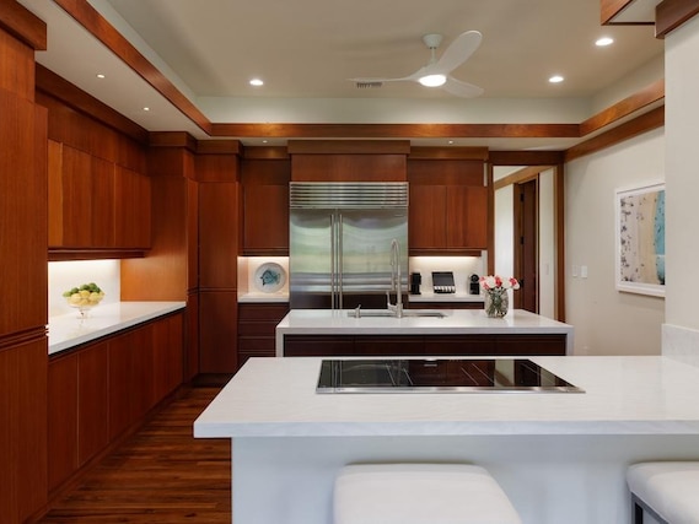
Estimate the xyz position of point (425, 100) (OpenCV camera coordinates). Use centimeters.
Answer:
(76, -163, 488)

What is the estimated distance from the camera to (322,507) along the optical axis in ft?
5.29

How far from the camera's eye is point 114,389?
3.22 m

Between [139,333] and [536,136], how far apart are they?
4.11 meters

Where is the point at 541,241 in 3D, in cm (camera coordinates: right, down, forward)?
(242, -26, 618)

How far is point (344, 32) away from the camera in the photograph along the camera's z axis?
3.42 m

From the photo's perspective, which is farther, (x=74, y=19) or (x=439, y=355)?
(x=439, y=355)

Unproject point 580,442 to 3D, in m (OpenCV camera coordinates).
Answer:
(0.77, 0.60, 1.64)

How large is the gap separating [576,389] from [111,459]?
2924 mm

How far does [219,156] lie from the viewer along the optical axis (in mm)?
5060

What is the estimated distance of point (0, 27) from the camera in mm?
2103

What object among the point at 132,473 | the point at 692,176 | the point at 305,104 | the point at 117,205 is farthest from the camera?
the point at 305,104

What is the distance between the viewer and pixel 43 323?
7.71 feet

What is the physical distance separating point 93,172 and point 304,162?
83.6 inches

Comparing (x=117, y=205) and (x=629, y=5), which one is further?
(x=117, y=205)

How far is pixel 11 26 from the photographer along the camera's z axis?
6.95 ft

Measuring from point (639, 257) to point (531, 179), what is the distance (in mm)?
2646

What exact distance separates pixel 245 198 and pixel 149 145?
112 cm

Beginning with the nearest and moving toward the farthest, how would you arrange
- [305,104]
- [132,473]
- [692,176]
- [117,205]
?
1. [692,176]
2. [132,473]
3. [117,205]
4. [305,104]

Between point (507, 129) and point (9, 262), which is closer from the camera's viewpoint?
point (9, 262)

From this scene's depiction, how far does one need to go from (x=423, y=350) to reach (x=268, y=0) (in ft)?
7.87

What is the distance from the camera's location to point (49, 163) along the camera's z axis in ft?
10.1

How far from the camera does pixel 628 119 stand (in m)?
4.25
